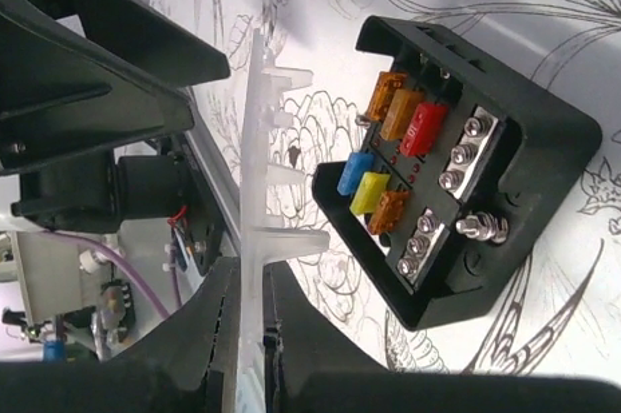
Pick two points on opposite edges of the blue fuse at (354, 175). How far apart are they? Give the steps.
Physical size ≈ 1.9 cm
Opposite edges: (346, 195), (363, 153)
Size in the image = sqrt((363 - 346)^2 + (195 - 153)^2) = 45 px
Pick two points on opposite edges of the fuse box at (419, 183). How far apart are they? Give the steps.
Physical size ≈ 8.9 cm
Opposite edges: (366, 271), (496, 61)
Size in the image = sqrt((496 - 366)^2 + (271 - 61)^2) = 247 px
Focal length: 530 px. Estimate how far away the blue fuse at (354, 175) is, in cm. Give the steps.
Depth = focal length * physical size / size in the image = 530 * 1.9 / 45 = 22.4 cm
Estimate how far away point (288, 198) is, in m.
0.34
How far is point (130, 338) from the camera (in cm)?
86.2
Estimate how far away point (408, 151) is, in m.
0.18
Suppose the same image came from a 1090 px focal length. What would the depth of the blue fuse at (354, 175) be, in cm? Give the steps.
Depth = focal length * physical size / size in the image = 1090 * 1.9 / 45 = 46.0 cm
